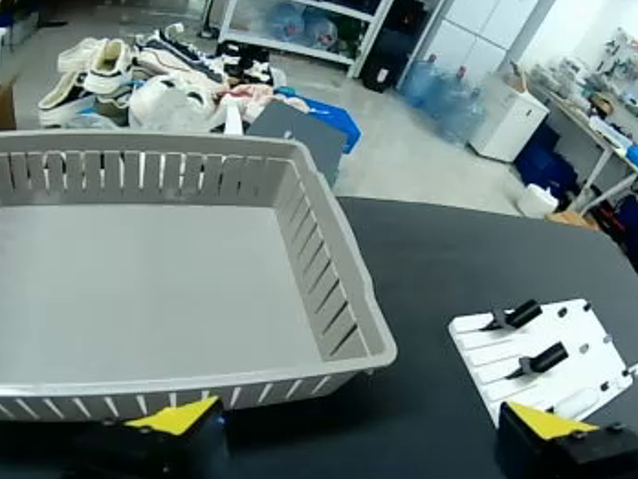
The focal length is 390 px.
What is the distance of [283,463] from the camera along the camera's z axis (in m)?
0.236

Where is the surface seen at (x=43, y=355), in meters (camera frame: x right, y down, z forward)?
(-0.212, 0.081, 0.229)

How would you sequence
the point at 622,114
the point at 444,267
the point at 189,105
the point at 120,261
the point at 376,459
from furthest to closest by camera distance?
the point at 622,114
the point at 189,105
the point at 444,267
the point at 120,261
the point at 376,459

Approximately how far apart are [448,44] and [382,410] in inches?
132.89

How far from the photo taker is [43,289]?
264 millimetres

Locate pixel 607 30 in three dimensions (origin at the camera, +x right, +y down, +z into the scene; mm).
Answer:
(2713, -2137, 2579)

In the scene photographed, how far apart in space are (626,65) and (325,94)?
2.778 meters

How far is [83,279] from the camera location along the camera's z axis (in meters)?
0.285

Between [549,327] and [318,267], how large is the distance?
0.313 meters

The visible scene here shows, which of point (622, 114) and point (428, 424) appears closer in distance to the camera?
point (428, 424)

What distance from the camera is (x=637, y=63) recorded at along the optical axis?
232.7 cm

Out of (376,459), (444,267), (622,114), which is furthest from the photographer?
(622,114)

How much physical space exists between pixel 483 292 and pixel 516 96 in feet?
8.437

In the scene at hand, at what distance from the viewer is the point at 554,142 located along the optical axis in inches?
117.07

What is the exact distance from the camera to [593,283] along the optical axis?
0.556 m

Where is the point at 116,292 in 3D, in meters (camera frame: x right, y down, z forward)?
(-0.170, 0.041, 0.290)

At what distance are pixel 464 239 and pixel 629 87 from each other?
346.9 centimetres

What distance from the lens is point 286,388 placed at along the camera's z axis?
22.4 cm

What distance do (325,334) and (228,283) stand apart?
97mm

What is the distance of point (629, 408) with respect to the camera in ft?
1.199

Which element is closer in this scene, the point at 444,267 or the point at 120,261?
the point at 120,261

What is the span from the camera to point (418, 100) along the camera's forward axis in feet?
10.045

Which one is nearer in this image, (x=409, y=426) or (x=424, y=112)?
(x=409, y=426)
